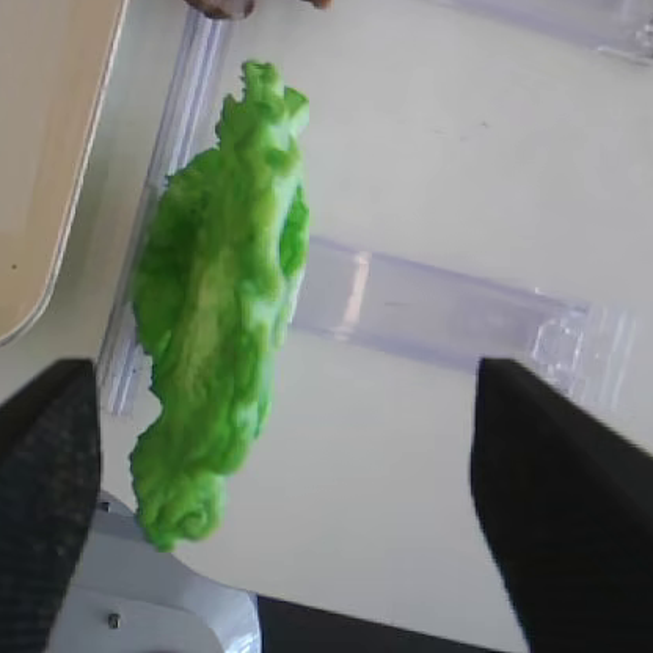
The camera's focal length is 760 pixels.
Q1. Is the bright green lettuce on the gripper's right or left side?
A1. left

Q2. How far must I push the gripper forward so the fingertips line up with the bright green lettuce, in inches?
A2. 3.3 inches

